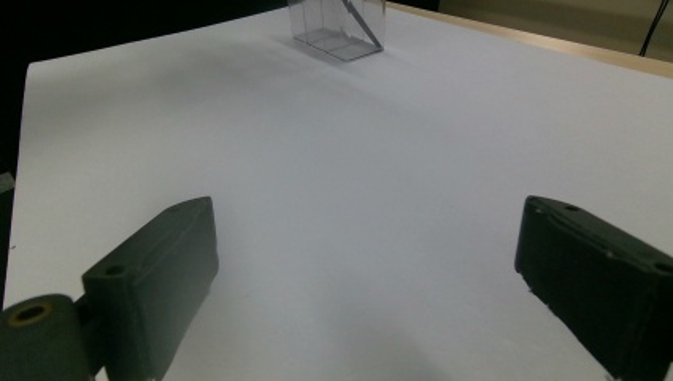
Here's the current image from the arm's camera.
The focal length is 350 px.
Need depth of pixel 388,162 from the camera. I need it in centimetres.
Looks like 24.0 cm.
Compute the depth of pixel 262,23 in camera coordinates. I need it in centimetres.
Close to 53.7 cm.
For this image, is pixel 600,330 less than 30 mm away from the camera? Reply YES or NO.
NO
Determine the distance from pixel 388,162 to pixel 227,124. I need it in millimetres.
About 147 mm apart.
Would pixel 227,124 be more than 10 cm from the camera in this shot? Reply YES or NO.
YES
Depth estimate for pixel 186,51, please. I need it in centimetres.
It's about 45.6 cm away.
